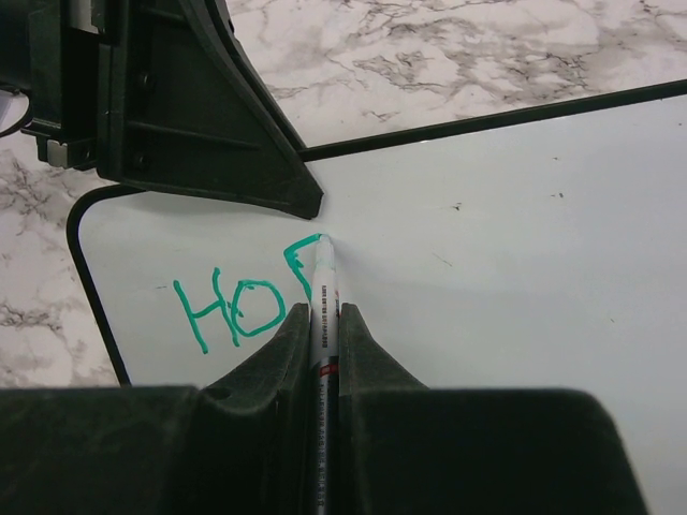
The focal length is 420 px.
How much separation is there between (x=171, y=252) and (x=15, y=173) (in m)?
0.390

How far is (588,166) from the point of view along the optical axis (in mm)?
172

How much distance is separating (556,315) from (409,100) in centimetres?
26.2

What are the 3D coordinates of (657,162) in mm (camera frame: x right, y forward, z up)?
(127, 170, 40)

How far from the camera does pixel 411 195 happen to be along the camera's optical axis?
0.182 m

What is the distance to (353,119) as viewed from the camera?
391 mm

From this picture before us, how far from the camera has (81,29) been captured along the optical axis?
13.6 centimetres

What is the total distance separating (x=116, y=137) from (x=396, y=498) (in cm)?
16.5

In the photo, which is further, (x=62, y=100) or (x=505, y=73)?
(x=505, y=73)

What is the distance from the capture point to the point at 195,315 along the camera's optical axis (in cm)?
20.6

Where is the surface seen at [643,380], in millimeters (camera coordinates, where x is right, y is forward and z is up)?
(137, 193, -56)

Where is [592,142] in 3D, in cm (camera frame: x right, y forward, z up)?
(10.0, 17.0, 4.8)

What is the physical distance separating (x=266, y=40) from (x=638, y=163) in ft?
1.253

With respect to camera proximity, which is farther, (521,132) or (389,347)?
(389,347)

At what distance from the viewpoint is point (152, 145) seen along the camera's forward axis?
0.166 metres

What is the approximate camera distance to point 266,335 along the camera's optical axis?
0.205 m

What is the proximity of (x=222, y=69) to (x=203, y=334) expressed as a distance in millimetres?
123

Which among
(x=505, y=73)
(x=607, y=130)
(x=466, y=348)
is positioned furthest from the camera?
(x=505, y=73)

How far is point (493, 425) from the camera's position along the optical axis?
37mm

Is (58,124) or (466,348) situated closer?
(58,124)

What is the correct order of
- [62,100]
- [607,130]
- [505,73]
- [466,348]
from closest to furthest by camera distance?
[62,100] < [607,130] < [466,348] < [505,73]

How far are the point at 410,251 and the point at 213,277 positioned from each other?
9.4 centimetres

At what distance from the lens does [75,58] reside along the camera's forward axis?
140 millimetres
